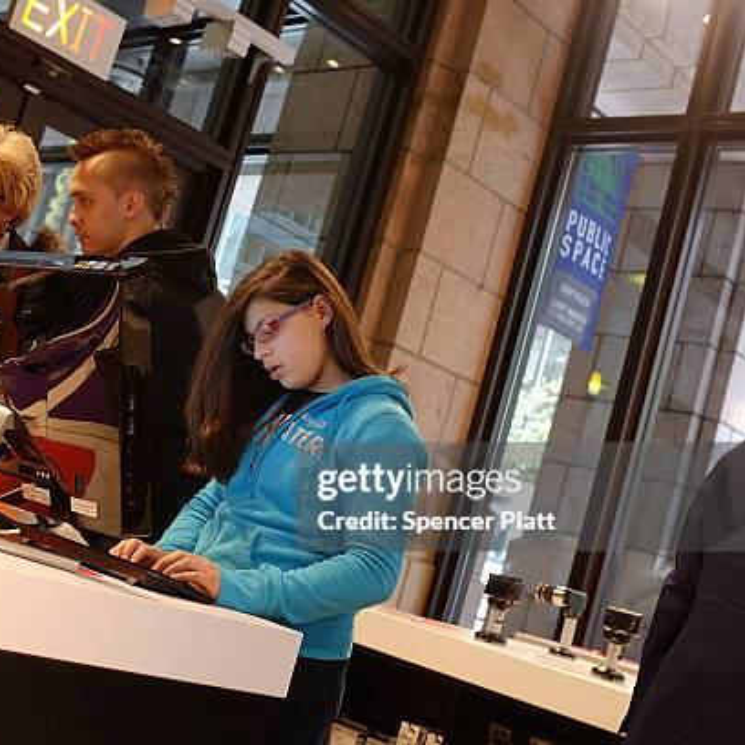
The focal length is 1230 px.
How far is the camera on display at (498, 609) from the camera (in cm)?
264.8
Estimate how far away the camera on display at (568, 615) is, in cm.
273.0
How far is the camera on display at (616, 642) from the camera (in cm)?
242.8
